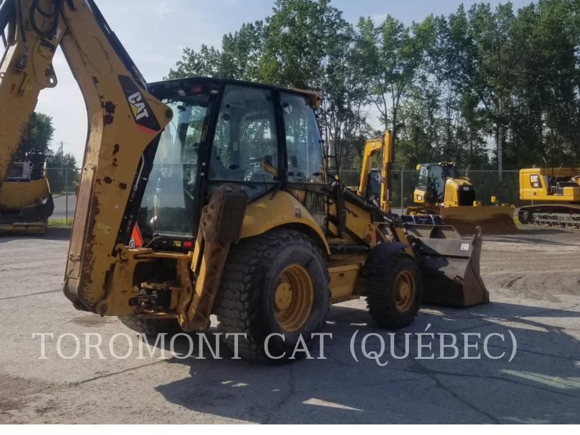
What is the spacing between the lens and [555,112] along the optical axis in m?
43.6

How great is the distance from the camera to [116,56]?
522 cm

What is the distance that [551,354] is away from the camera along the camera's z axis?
6.46 metres

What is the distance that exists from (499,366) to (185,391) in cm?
280

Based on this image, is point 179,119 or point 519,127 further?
point 519,127

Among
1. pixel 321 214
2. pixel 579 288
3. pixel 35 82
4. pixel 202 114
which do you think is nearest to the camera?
pixel 35 82

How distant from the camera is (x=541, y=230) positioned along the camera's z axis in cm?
2294

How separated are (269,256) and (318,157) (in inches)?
70.8

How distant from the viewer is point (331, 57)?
3875 cm

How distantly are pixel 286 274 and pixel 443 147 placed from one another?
41.3 meters

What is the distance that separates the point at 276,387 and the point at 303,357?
821 millimetres

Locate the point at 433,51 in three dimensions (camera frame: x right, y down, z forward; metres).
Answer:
(9.99, -11.56, 45.79)

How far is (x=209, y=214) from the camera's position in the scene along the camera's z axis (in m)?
5.23

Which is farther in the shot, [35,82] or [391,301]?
[391,301]

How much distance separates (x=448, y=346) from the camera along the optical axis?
6.70m

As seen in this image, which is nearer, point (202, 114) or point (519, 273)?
point (202, 114)

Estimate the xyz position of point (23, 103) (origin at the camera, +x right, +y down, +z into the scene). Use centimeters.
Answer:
(-200, -85, 482)

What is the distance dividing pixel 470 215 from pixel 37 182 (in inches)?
514

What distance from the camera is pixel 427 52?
45.7 metres

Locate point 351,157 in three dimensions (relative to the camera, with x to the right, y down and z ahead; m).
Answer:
(3.83, -3.74, 41.18)

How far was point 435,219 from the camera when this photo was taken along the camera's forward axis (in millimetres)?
16155

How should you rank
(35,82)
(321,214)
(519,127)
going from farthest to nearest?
1. (519,127)
2. (321,214)
3. (35,82)

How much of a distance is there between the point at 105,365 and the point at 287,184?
93.1 inches
